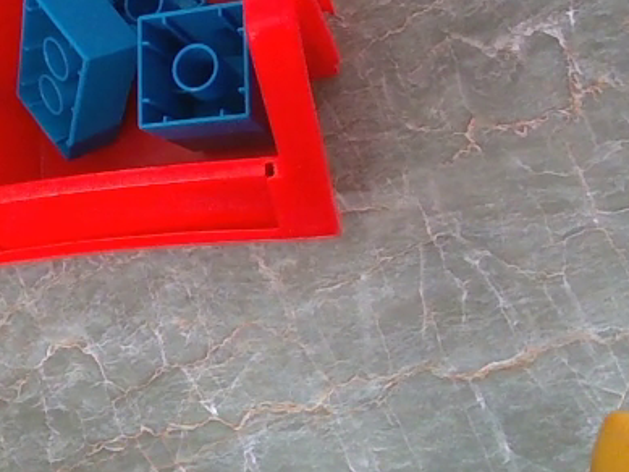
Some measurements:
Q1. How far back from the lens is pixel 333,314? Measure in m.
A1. Its depth is about 0.199 meters.

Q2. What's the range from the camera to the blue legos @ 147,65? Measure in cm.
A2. Roughly 16.8 centimeters from the viewpoint.

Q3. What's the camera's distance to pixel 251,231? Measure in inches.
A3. I'd estimate 6.7 inches.

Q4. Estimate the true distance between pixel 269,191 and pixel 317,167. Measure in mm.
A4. About 16 millimeters apart.

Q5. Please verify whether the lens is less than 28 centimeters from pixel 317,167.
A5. yes

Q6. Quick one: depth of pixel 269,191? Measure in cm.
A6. Somewhere near 16.2 centimeters.

